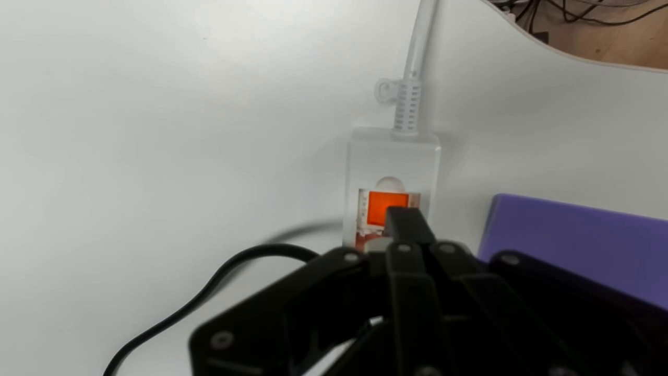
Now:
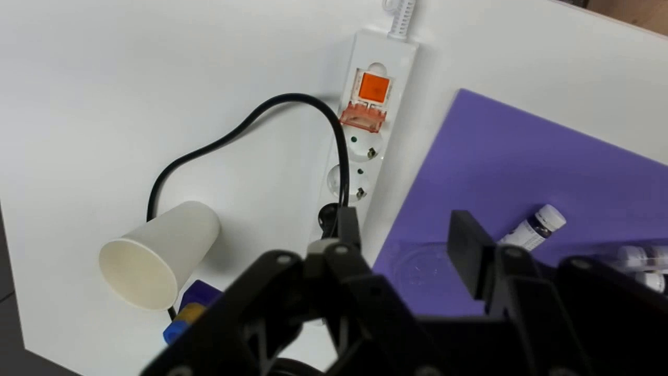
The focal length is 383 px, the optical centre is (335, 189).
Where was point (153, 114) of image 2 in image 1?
[87, 285]
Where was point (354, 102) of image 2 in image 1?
[363, 233]
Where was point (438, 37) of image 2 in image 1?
[458, 120]
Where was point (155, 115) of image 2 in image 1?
[90, 286]
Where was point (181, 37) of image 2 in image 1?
[106, 183]
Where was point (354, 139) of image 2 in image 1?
hidden
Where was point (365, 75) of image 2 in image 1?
[372, 195]
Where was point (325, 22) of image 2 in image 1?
[298, 129]
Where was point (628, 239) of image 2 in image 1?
out of view
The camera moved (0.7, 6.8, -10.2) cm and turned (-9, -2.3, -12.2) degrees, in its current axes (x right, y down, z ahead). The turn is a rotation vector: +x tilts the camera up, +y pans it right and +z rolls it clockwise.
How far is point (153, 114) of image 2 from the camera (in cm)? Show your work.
Match in image 1: (87, 285)
Lens distortion: small
Corrected for the turn = (87, 285) rotated by (9, 2.3, 12.2) degrees = (104, 172)
Parallax in y = 172 - 114 = 58 px
Pixels from centre = 172 - 189 = -17 px
Depth = (focal length · move down - pixels from centre · move ahead) / parallax = (383 · 6.8 - (-17) · (-10.2)) / 58 = (2604.4 - 173.4) / 58 = 2431 / 58 = 41.9 cm
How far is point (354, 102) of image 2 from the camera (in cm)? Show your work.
Match in image 1: (363, 233)
Lens distortion: small
Corrected for the turn = (363, 233) rotated by (9, 2.3, 12.2) degrees = (375, 180)
Parallax in y = 180 - 102 = 78 px
Pixels from centre = 180 - 189 = -9 px
Depth = (focal length · move down - pixels from centre · move ahead) / parallax = (383 · 6.8 - (-9) · (-10.2)) / 78 = (2604.4 - 91.8) / 78 = 2512.6 / 78 = 32.2 cm
